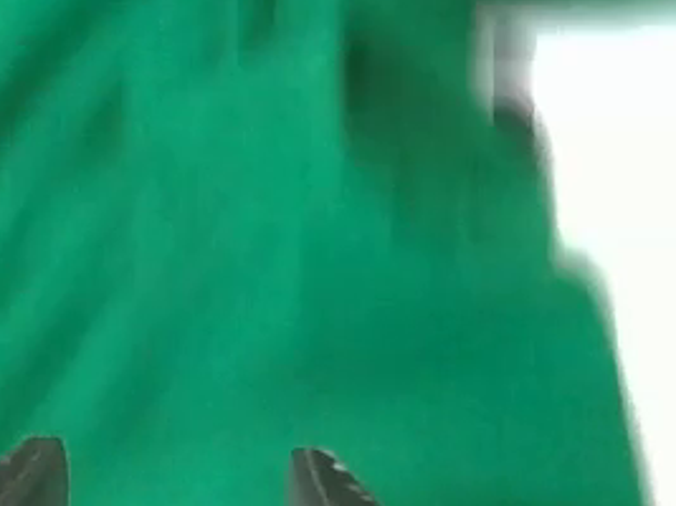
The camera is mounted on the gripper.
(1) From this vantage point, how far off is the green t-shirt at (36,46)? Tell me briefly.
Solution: 0.280 m, roughly.
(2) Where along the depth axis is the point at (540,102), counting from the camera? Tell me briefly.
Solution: About 0.235 m.
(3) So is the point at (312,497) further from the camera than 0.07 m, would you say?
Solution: yep
